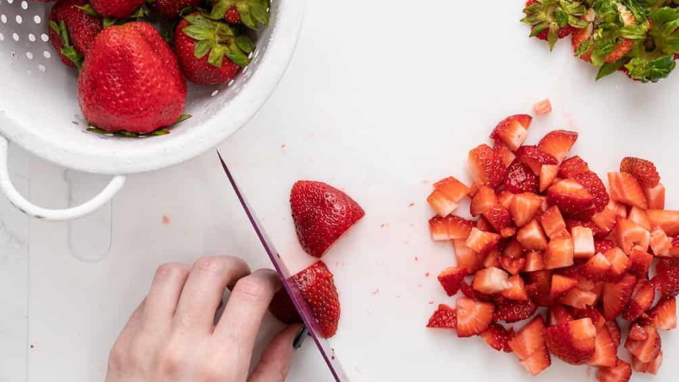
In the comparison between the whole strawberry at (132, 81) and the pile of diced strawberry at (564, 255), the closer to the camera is the whole strawberry.
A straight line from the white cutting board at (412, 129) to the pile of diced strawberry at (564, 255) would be 11.0 cm long.
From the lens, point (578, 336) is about 63.0 cm away.
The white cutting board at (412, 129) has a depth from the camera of 65.3 cm.
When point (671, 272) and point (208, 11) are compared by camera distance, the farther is point (671, 272).
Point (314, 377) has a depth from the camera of 65.7 cm.
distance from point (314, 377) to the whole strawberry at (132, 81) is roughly 21.2 cm
